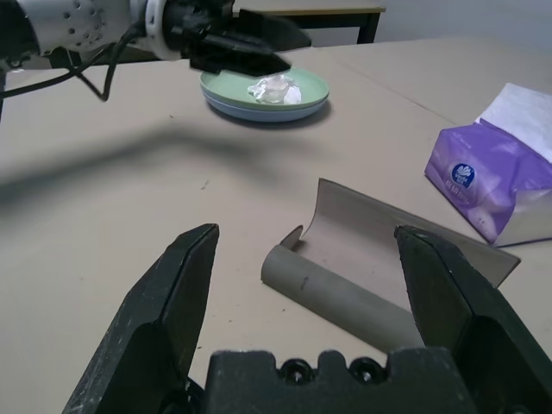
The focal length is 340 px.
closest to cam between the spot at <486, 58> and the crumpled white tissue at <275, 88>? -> crumpled white tissue at <275, 88>
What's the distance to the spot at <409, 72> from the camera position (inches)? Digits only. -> 27.4
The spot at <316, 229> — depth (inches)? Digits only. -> 11.8
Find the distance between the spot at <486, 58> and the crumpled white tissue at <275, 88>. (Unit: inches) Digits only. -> 27.2
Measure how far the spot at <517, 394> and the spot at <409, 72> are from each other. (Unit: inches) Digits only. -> 29.0
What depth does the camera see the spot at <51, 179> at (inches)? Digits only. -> 12.9
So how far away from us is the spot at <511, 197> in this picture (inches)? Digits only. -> 11.2
